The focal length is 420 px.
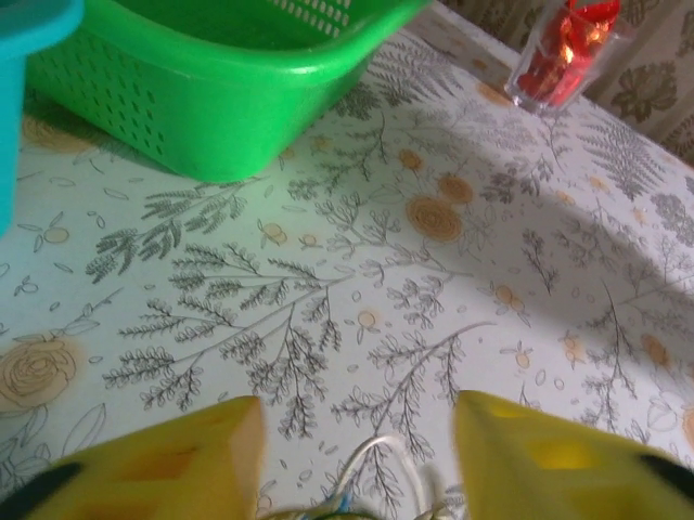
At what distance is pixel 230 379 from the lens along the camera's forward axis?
175mm

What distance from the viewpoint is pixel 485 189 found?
31.4cm

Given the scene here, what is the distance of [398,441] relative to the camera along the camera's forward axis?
18.1 cm

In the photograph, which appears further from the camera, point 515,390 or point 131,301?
point 515,390

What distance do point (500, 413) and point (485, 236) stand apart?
0.216 meters

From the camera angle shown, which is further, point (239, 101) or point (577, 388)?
point (577, 388)

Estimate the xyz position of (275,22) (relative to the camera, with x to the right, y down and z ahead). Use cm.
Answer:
(-6.3, -20.0, 35.1)

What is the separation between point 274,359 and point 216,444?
4.64 inches

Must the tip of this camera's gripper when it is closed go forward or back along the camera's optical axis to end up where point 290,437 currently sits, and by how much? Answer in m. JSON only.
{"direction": "forward", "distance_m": 0.075}

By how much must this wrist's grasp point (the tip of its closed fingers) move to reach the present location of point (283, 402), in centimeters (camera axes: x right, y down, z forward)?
(-3.0, 2.5, 8.2)

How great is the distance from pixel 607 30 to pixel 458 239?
27.9cm

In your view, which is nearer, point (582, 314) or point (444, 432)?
point (444, 432)

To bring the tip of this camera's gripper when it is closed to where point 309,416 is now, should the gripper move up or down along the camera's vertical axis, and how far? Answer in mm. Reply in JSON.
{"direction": "down", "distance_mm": 31}

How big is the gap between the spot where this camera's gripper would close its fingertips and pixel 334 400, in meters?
0.094

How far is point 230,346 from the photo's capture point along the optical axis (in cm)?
18.3

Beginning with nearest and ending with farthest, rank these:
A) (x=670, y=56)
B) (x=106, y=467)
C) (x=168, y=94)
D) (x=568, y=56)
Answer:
(x=106, y=467) < (x=168, y=94) < (x=568, y=56) < (x=670, y=56)

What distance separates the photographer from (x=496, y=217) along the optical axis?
0.298 metres

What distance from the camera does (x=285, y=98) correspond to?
7.32 inches

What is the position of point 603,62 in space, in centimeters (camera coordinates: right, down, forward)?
(22.9, -18.0, 37.8)

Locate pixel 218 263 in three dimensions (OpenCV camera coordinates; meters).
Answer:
(-0.065, 0.001, 0.206)

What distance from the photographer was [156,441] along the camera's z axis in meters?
0.072

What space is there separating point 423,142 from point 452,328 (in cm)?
16.2

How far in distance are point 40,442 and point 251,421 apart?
4.24 inches

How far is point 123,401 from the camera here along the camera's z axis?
15.8 centimetres

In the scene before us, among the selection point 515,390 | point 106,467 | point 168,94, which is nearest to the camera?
point 106,467

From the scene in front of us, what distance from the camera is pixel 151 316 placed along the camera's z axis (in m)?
0.180

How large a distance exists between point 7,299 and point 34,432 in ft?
0.186
